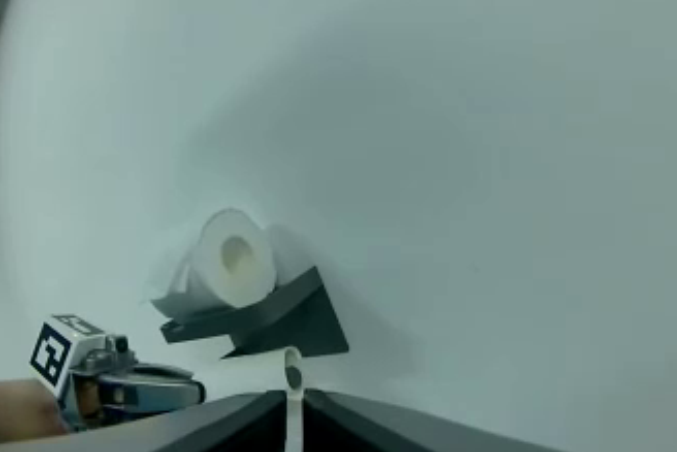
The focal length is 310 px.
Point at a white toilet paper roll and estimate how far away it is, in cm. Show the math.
Pixel: (230, 269)
Edges: (199, 315), (259, 227)
Size in pixels = √((259 - 199)² + (315 - 227)²) = 107 px
True size ≈ 10.4 cm
Distance = focal length × true size / size in pixels = 310 × 10.4 / 107 = 30.1 cm
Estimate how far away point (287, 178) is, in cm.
30.3
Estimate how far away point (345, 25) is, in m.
0.240
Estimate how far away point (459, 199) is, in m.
0.227
